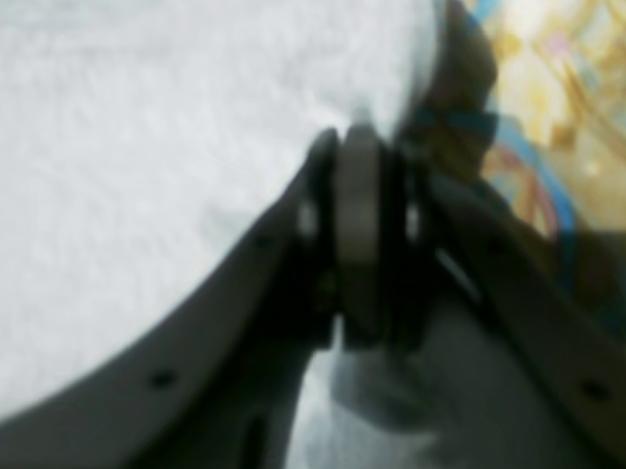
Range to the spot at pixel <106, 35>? 17.7 cm
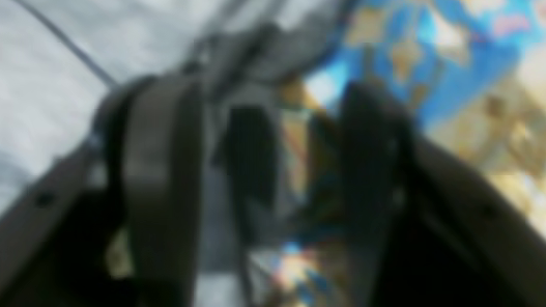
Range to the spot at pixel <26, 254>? 7.2 cm
